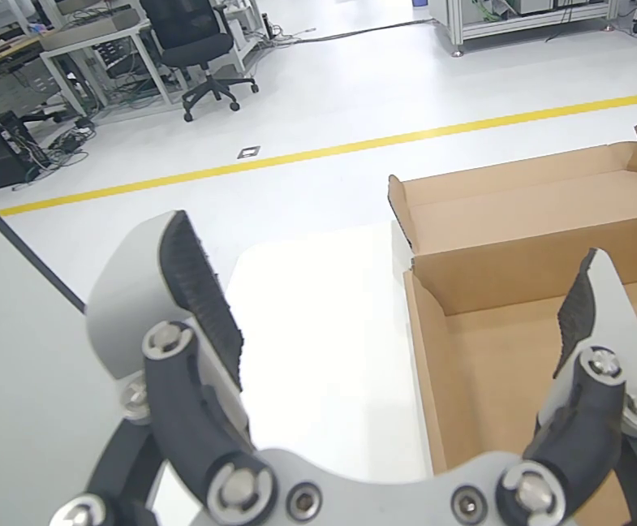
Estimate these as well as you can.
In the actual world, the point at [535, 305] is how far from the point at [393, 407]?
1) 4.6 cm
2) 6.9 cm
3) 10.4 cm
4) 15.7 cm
4
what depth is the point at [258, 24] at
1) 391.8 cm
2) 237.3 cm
1
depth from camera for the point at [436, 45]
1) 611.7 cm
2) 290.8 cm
2
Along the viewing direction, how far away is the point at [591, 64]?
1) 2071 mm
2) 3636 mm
1
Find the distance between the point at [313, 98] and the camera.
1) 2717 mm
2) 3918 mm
1
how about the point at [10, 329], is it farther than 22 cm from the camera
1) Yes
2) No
1
